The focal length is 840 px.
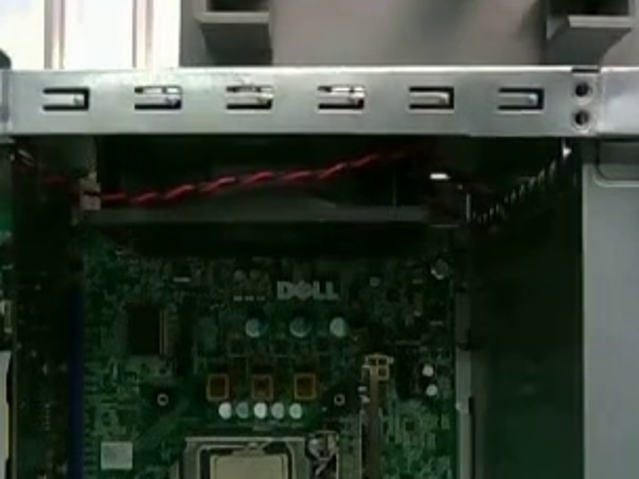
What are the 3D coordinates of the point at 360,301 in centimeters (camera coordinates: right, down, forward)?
(1.8, 2.7, 35.7)

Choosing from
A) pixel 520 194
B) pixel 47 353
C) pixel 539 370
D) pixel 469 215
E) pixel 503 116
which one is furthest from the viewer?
pixel 469 215

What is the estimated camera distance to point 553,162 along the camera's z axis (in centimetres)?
24.3

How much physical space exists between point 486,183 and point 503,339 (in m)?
0.058

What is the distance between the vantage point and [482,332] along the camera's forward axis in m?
0.342

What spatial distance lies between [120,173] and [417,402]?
0.603 feet

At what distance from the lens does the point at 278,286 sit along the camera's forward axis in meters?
0.356

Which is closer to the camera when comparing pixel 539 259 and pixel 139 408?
pixel 539 259

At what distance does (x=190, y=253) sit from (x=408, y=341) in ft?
0.344

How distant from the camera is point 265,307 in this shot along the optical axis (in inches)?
14.02

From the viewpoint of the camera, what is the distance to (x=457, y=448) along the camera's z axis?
0.353 m

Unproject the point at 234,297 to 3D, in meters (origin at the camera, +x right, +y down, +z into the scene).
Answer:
(-0.036, 0.025, 0.356)

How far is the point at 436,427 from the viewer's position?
0.351 metres

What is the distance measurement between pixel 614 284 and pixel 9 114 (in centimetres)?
15.8

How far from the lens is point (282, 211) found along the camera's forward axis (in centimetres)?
21.6

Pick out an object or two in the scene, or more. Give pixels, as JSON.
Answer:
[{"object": "ram", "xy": [375, 477]}]

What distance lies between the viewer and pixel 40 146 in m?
0.217

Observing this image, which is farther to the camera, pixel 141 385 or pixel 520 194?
pixel 141 385
